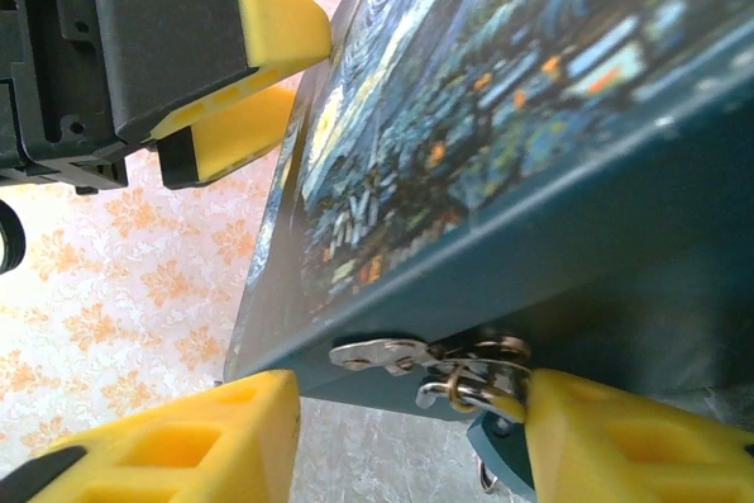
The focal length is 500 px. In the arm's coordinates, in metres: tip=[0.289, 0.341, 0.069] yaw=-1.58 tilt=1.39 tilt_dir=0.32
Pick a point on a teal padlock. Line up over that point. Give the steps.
Teal padlock: pixel (500, 460)
Spot straight below the gripper: (412, 392)
Offset right in the picture: about -0.010 m (as if seen from straight overhead; perspective puts the point's pixel right of the landing spot)
Offset up in the picture: about -0.006 m
Picture right, in the arm's axes = (cos(yaw), sin(yaw)) = (cos(-1.58), sin(-1.58)) = (-0.009, -1.000)
Picture up, in the arm's axes = (-sin(yaw), cos(yaw)) = (1.000, -0.009)
Move = offset right * picture right + offset up * picture up = -0.010 * (-0.009, -1.000) + (-0.006) * (1.000, -0.009) = (-0.006, 0.010) m
Goal = tip + move = (0.289, 0.341) + (-0.006, 0.010) = (0.283, 0.351) m
Length of the move = sqrt((-0.006)^2 + 0.010^2) = 0.012 m
Already lined up (within 0.02 m)? 0.012 < 0.02, so yes
